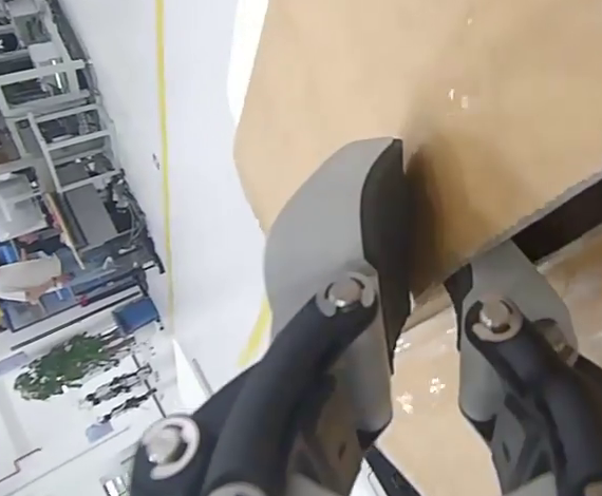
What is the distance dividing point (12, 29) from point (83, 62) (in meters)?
0.935

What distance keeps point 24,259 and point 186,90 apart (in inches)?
148.24

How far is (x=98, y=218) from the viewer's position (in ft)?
18.386

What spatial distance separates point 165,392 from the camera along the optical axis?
761.6 centimetres

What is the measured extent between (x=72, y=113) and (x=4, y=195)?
4.006ft

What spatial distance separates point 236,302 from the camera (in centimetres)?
367.1

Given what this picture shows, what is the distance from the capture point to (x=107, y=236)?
5.591 meters

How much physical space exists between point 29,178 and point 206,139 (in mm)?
3561

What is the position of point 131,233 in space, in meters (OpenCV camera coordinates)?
(-1.662, -0.159, 5.584)

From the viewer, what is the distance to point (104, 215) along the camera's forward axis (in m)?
5.619

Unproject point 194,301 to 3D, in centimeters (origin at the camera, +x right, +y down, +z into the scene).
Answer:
(-88.7, 44.6, 476.1)

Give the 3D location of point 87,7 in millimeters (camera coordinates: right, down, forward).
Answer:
(-1581, -1773, 3954)

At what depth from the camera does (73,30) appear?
4.699 m

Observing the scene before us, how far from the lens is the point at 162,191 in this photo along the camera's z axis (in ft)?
13.839

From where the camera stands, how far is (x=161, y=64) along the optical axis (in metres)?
3.020

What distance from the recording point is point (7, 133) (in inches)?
207.54
